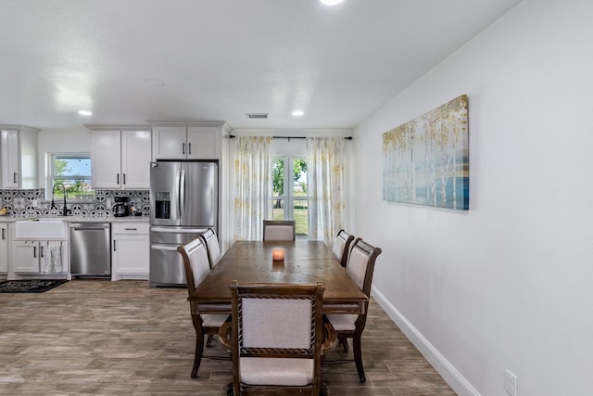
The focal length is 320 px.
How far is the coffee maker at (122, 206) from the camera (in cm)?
514.1
